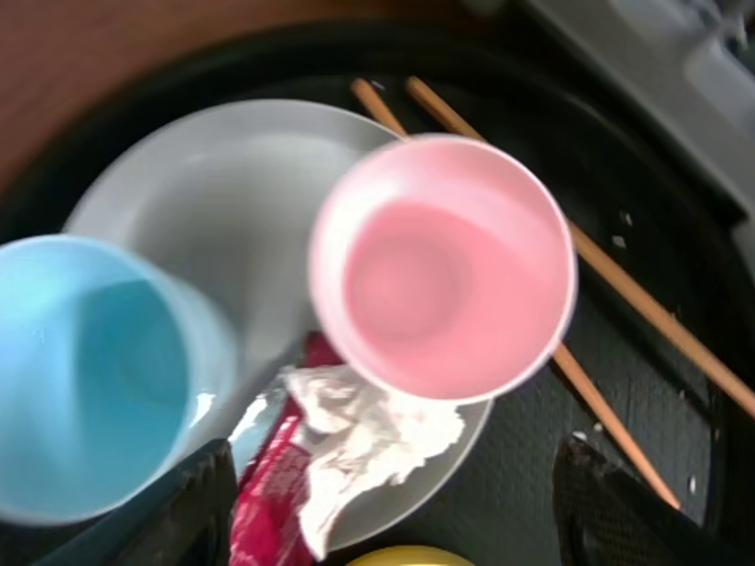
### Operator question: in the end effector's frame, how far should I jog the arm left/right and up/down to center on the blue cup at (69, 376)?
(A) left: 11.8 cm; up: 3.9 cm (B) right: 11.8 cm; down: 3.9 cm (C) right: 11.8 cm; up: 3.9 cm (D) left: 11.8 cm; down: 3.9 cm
D

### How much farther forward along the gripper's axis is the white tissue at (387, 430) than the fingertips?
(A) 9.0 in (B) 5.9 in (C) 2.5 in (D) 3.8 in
D

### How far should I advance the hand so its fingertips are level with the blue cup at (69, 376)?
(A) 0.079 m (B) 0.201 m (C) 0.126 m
A

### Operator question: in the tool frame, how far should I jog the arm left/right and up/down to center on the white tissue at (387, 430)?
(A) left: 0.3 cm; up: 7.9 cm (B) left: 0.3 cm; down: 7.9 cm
B

